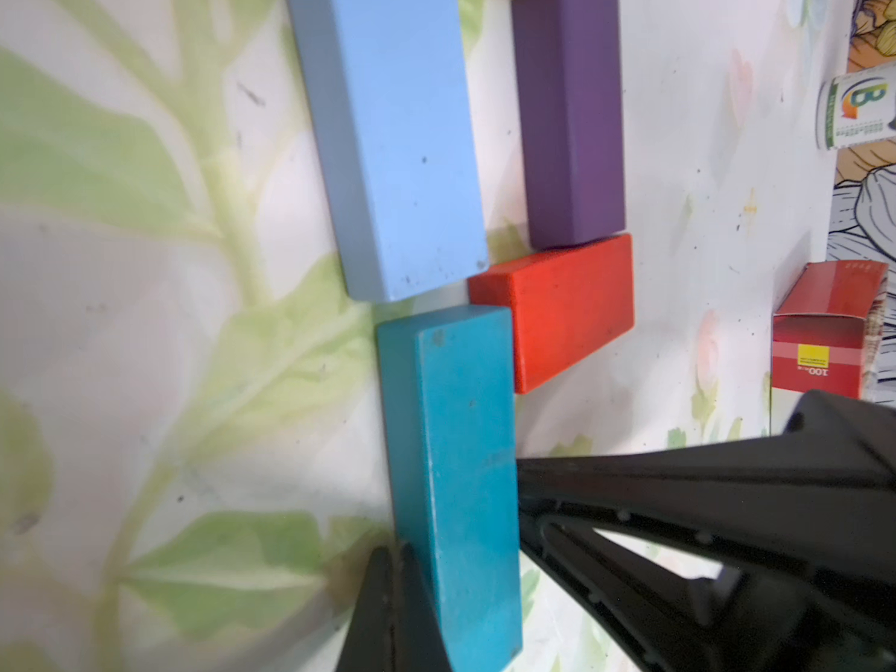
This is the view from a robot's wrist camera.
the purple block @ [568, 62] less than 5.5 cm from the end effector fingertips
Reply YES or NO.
NO.

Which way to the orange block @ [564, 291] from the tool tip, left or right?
right

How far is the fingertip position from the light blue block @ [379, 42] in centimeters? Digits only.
10.2

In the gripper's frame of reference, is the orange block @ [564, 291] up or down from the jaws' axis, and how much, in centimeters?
5.1 up

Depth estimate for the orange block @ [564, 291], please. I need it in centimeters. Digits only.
10.8

